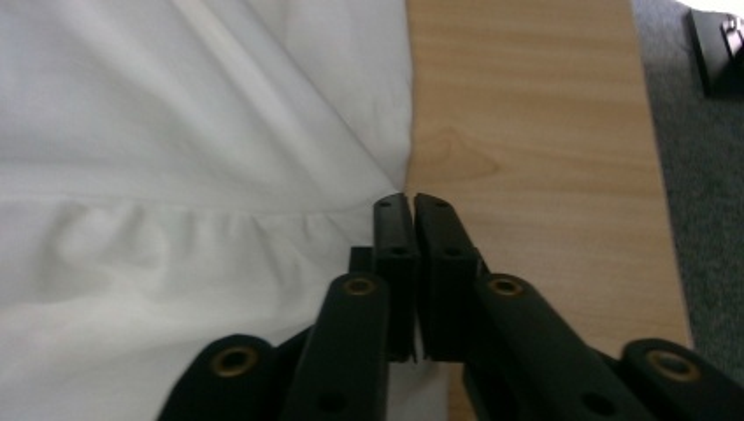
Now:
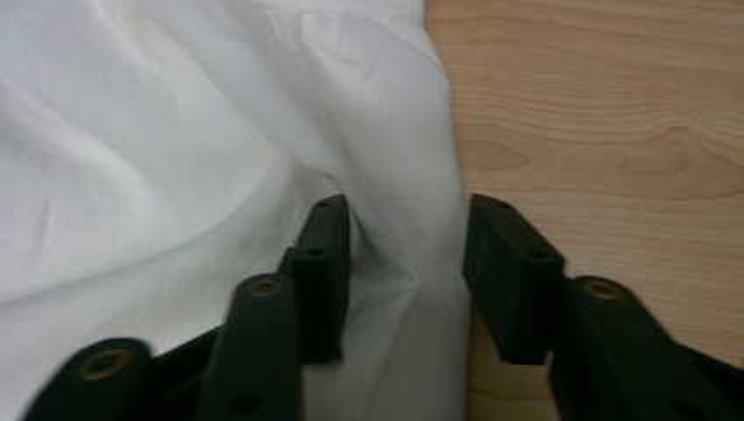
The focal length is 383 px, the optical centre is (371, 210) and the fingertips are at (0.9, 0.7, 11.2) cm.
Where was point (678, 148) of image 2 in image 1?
[445, 144]
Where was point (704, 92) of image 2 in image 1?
[471, 102]
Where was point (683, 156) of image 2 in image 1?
[447, 150]
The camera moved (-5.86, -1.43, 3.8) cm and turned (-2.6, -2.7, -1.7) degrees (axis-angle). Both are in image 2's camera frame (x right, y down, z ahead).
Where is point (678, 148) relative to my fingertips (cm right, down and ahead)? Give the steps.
Match in image 1: (445, 144)
Lens distortion: small
Corrected for the turn = (445, 144) rotated by (2.6, 2.7, 1.7) degrees = (467, 128)
Disparity in x = 467 - 678 = -211 px
Pixels from centre = 467 - 371 = 96 px
Depth = (focal length × move right - pixels from centre × move ahead) / disparity = (383 × (-5.86) - 96 × 3.8) / (-211) = (-2244.38 - 364.8) / (-211) = -2609.18 / (-211) = 12.4 cm
Right of the camera = (x - centre x) × depth / focal length = (678 - 371) × 12.4 / 383 = 9.9 cm
Down from the camera = (y - centre y) × depth / focal length = (148 - 210) × 12.4 / 383 = -2.0 cm
From the fingertips = (right, down, depth) - fingertips = (9.9, -2.0, 12.4) - (0.9, 0.7, 11.2) = (9.0, -2.7, 1.2) cm
Between the fingers? no
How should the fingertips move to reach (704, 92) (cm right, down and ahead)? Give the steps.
Match in image 1: (471, 102)
Lens distortion: small
Corrected for the turn = (471, 102) rotated by (2.6, 2.7, 1.7) degrees = (496, 85)
Disparity in x = 496 - 704 = -208 px
Pixels from centre = 496 - 371 = 125 px
Depth = (focal length × move right - pixels from centre × move ahead) / disparity = (383 × (-5.86) - 125 × 3.8) / (-208) = (-2244.38 - 475) / (-208) = -2719.38 / (-208) = 13.1 cm
Right of the camera = (x - centre x) × depth / focal length = (704 - 371) × 13.1 / 383 = 11.4 cm
Down from the camera = (y - centre y) × depth / focal length = (92 - 210) × 13.1 / 383 = -4.0 cm
From the fingertips = (right, down, depth) - fingertips = (11.4, -4.0, 13.1) - (0.9, 0.7, 11.2) = (10.5, -4.7, 1.9) cm
Between the fingers? no
